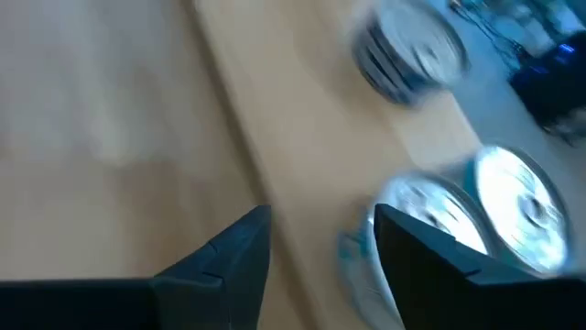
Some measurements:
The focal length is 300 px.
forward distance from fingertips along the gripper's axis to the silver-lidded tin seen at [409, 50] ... 12.6cm
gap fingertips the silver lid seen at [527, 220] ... 15.4cm
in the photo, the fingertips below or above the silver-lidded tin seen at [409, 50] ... below
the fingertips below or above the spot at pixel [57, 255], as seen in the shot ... above
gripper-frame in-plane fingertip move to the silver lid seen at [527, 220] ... right by 13.3cm, then down by 4.2cm
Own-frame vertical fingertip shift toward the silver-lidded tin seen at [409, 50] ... up
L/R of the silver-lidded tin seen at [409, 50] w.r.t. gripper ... right
